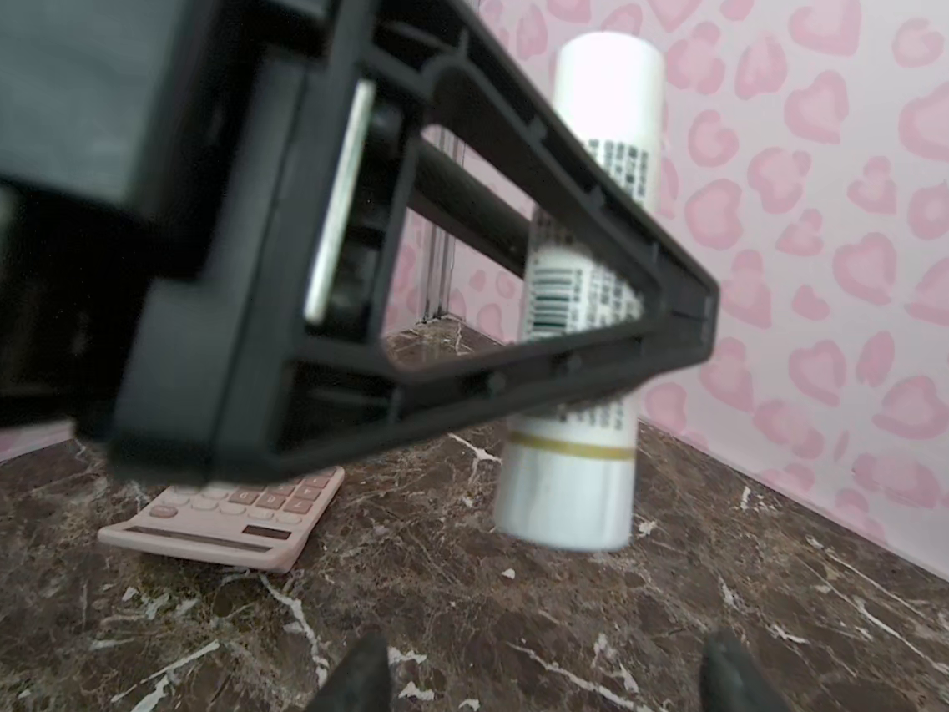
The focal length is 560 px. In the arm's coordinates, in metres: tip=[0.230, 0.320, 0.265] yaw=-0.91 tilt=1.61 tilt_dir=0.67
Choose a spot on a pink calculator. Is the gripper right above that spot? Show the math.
Pink calculator: at (231, 518)
Going straight down, the gripper lands: below the image
Gap right in the image ≈ -0.195 m
Gap up in the image ≈ 0.251 m
Image right, in the arm's axes = (cos(yaw), sin(yaw)) = (cos(-0.91), sin(-0.91)) = (0.614, -0.790)
Image up, in the arm's axes = (-sin(yaw), cos(yaw)) = (0.790, 0.614)
Move = gap right × image right + gap up × image up = -0.195 × (0.614, -0.790) + 0.251 × (0.790, 0.614) = (0.079, 0.308) m
Target = tip + move = (0.230, 0.320) + (0.079, 0.308) = (0.309, 0.628) m
Distance to move = √(0.079² + 0.308²) = 0.318 m
Lined up (within 0.02 m)? 0.318 ≥ 0.02, so no
